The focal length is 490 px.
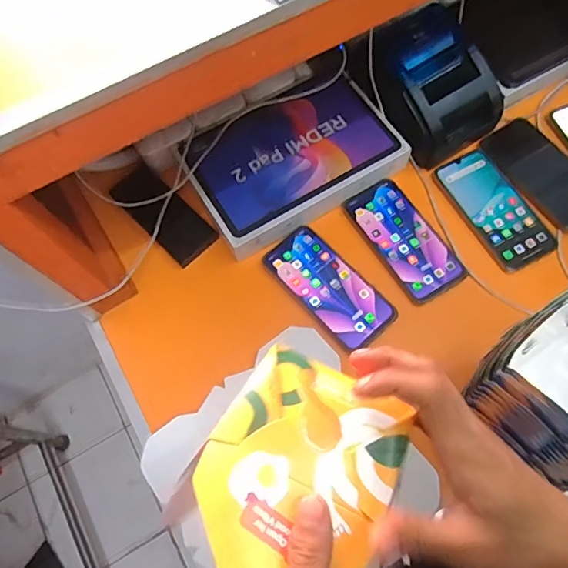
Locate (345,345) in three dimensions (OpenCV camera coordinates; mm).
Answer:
(72, 72, 575)

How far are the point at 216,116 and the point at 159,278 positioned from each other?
0.235m

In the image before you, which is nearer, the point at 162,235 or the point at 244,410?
the point at 244,410

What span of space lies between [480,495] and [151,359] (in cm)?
43.6

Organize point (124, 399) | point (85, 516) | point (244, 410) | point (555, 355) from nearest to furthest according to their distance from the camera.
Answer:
point (244, 410) → point (555, 355) → point (124, 399) → point (85, 516)

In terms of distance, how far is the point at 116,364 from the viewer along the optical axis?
1.948 feet

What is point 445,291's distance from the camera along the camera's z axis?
60.0cm

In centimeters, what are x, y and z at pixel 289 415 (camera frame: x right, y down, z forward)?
(0.3, 7.0, 26.0)

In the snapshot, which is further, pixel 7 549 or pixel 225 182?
pixel 7 549

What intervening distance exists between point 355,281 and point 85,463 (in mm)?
1214

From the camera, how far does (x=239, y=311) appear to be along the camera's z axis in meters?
0.609

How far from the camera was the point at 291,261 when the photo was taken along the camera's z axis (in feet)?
2.034

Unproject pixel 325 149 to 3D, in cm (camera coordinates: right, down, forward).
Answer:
(5.5, -17.7, 64.0)

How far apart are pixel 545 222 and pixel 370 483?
51.2 centimetres

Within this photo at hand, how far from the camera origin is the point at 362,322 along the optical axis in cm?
58.5

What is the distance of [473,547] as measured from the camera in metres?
0.227

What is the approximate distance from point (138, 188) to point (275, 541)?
556 millimetres

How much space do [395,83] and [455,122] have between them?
3.96 inches

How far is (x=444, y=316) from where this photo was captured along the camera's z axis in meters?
0.591

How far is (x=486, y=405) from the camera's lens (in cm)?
41.0

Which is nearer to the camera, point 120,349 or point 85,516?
point 120,349

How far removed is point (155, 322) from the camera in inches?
23.91

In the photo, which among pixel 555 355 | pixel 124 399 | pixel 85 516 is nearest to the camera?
pixel 555 355
